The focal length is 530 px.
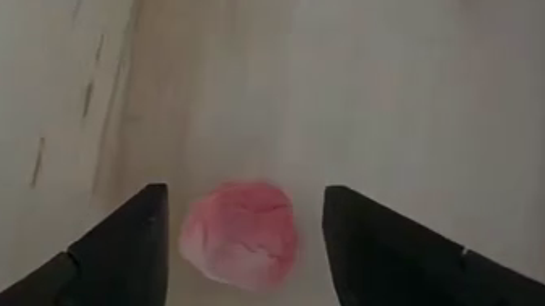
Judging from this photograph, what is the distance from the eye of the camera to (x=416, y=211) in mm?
160

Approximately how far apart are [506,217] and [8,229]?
0.14 meters

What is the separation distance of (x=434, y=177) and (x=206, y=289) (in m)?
0.07

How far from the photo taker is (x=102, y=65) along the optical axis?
0.476ft

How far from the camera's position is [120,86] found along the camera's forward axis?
0.15 metres

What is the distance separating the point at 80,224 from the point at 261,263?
0.05m

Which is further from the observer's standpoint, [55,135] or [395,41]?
[395,41]

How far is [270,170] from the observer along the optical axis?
15.2 cm

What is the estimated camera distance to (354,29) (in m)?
0.16

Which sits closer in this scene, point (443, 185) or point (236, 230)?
point (236, 230)

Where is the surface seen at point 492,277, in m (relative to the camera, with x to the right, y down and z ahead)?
(0.028, 0.016, 0.072)

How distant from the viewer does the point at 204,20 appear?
0.15 metres

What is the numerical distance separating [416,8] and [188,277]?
105 mm

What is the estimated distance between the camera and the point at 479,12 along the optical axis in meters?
0.17

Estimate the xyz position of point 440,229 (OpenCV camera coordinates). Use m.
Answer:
(0.048, 0.022, 0.161)

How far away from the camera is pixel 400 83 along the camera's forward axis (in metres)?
0.16

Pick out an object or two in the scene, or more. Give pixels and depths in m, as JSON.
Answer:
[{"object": "small pink berry", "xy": [238, 237], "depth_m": 0.132}]
